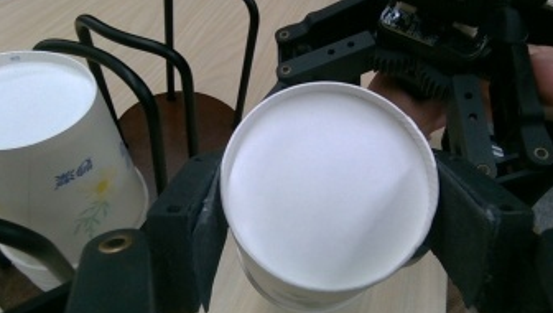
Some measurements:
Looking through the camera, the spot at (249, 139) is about 88mm away.
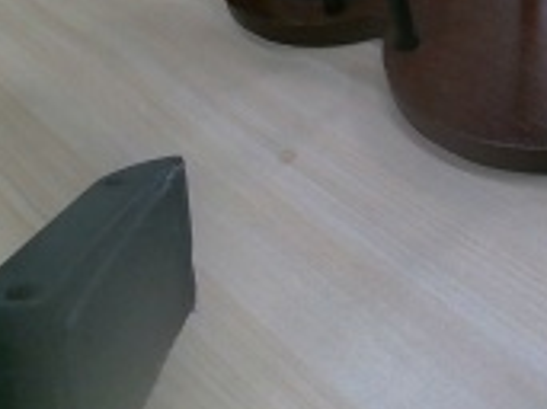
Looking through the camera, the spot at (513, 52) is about 202mm away.
